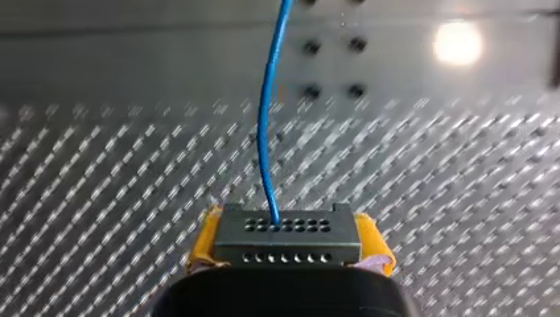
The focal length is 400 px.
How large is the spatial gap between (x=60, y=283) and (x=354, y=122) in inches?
10.98

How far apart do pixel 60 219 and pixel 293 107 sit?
20.6 cm

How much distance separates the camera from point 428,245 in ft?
1.011

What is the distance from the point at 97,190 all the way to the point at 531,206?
32.5 centimetres

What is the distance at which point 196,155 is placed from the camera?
29.2 cm

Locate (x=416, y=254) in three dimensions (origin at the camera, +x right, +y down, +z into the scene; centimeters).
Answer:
(10.5, 6.6, 31.2)

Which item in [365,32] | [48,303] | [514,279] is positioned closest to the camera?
[365,32]

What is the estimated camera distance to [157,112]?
0.927 feet

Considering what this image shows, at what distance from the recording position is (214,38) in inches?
10.36

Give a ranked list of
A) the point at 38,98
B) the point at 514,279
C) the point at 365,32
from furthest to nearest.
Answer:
the point at 514,279 → the point at 38,98 → the point at 365,32

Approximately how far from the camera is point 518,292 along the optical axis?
12.53 inches

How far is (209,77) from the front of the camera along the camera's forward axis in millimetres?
272

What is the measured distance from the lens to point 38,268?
33.5cm

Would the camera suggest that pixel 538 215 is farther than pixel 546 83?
Yes

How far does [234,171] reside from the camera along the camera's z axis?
295 mm

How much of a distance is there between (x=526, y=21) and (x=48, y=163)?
34.5cm

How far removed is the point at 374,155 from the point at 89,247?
23.9 centimetres

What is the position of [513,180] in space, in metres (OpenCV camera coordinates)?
(0.166, 0.008, 0.286)

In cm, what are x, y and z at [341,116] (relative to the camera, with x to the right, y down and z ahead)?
(4.2, -3.7, 27.7)

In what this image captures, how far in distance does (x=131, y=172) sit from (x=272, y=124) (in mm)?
113

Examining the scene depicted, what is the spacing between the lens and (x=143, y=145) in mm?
292

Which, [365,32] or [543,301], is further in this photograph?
[543,301]
